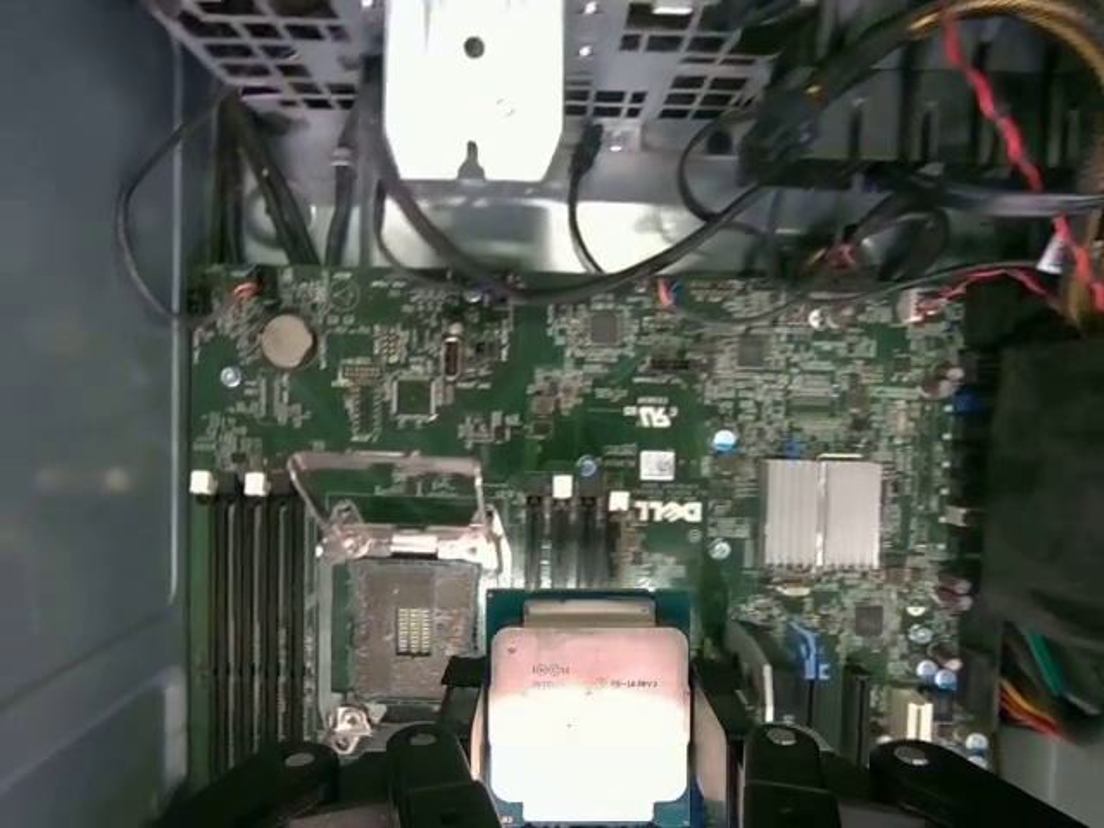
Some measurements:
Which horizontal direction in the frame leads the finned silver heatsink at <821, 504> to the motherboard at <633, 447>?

left

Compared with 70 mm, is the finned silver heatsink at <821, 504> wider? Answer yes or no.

no

